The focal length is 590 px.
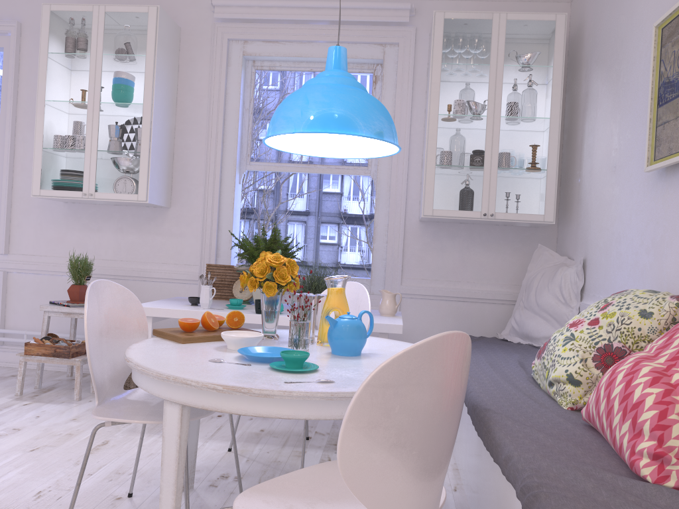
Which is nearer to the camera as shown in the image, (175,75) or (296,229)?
(175,75)

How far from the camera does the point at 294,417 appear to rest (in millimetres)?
1495

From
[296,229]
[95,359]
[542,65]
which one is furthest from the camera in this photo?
[296,229]

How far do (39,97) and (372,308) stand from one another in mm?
2674

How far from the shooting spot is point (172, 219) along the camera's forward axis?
4.28 metres

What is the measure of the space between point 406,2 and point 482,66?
762 millimetres

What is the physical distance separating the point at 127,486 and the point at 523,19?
3373 millimetres

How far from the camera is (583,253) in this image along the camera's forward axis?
3.44 meters

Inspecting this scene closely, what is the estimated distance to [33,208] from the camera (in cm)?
438

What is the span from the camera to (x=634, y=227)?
8.94 feet

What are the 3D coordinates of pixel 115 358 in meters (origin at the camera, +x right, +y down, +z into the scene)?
(-0.79, 0.37, 2.07)

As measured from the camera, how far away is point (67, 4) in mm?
3952

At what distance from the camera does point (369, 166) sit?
4.28 m

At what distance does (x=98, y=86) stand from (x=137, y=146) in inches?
19.2

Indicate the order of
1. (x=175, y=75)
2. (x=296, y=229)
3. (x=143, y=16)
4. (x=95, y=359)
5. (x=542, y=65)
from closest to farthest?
(x=95, y=359), (x=542, y=65), (x=143, y=16), (x=175, y=75), (x=296, y=229)

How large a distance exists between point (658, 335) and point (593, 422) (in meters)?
0.45

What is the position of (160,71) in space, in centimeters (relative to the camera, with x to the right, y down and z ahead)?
(-121, -123, 397)

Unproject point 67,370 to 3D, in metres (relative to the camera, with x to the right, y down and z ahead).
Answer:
(-1.90, 0.82, 4.12)

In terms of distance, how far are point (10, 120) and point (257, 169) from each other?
1875 mm

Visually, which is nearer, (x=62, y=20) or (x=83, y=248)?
(x=62, y=20)

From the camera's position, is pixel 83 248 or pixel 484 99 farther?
pixel 83 248

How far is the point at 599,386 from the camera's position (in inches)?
66.5

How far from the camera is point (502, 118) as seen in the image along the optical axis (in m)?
3.67
